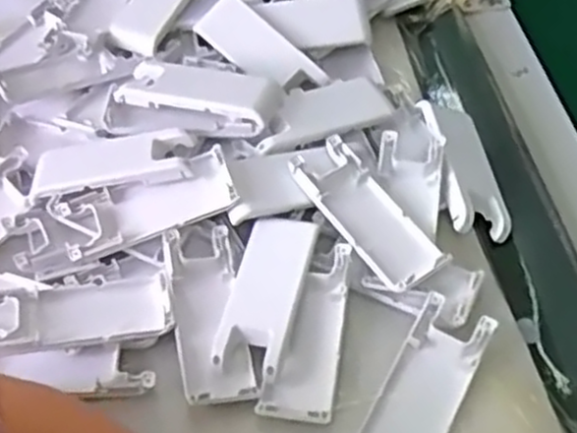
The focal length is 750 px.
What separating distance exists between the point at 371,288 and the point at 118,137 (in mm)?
182

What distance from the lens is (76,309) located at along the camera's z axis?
414mm

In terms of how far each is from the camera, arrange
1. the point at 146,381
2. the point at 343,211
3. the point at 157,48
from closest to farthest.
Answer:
the point at 146,381 < the point at 343,211 < the point at 157,48

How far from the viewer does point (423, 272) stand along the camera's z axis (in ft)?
1.392

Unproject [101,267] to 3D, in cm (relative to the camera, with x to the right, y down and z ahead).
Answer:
(-11.2, 3.0, 44.2)

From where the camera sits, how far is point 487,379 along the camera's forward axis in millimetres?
403

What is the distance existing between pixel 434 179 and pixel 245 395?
17.8 cm

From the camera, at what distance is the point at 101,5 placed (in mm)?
544

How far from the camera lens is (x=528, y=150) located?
0.497 metres

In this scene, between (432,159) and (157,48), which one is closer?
(432,159)

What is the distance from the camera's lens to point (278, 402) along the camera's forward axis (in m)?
0.394

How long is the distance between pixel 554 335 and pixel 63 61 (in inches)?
14.16

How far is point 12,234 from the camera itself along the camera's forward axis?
1.462 feet

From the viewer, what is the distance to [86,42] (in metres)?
0.513

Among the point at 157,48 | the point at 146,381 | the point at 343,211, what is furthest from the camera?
the point at 157,48

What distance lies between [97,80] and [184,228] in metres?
0.138

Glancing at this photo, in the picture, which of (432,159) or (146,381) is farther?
(432,159)

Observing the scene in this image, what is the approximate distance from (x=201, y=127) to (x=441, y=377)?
0.204m

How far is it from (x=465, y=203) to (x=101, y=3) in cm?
29.9

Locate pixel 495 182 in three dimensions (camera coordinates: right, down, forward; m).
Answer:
(0.129, -0.021, 0.480)

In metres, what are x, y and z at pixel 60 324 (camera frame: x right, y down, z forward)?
(-0.126, 0.060, 0.406)

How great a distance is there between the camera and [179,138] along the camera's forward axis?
459mm

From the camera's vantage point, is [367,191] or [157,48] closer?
[367,191]
